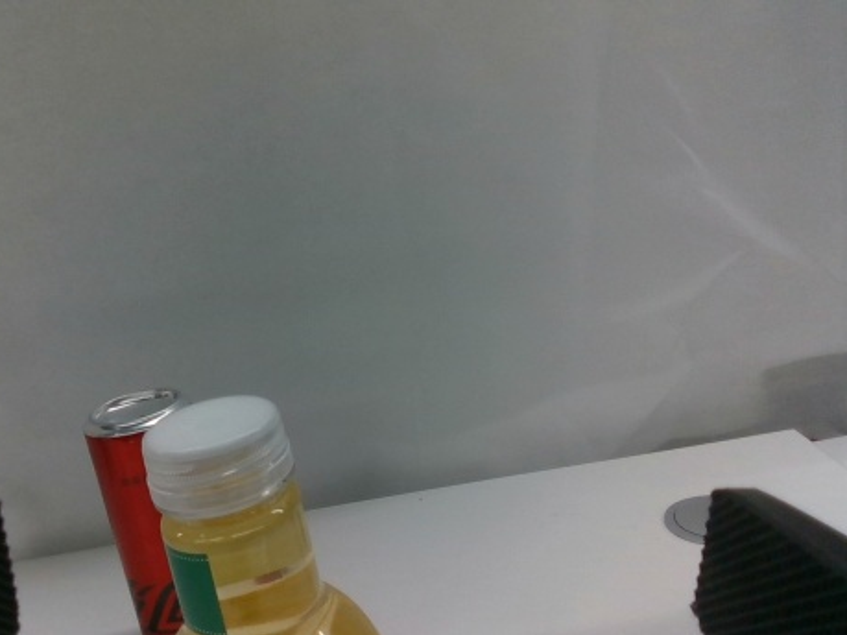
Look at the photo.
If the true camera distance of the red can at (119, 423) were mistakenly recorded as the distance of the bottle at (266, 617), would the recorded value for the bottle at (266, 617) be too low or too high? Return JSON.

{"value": "too high"}

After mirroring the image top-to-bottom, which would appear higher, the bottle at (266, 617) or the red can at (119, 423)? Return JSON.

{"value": "the bottle"}

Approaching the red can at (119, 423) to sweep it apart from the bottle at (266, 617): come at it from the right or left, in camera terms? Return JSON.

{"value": "right"}

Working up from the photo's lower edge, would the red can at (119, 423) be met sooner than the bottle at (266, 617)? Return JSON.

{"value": "no"}

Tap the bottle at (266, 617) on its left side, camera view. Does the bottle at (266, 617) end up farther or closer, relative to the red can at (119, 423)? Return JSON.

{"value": "farther"}

